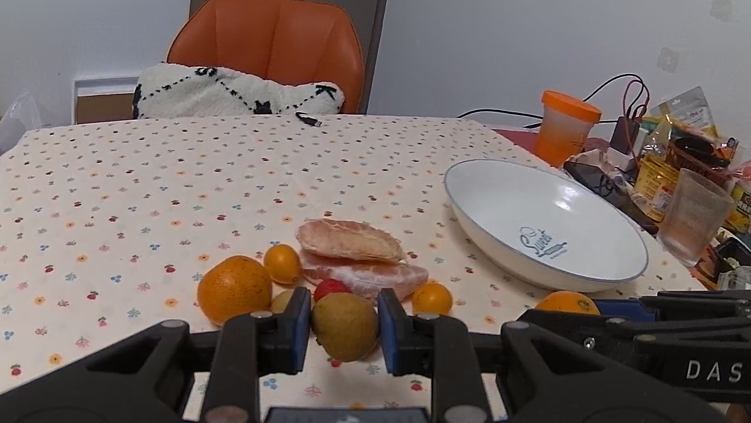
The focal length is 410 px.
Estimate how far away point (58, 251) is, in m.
0.238
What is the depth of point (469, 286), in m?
0.288
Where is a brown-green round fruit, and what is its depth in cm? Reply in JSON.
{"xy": [344, 325], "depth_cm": 14.1}
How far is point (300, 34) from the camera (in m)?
0.949
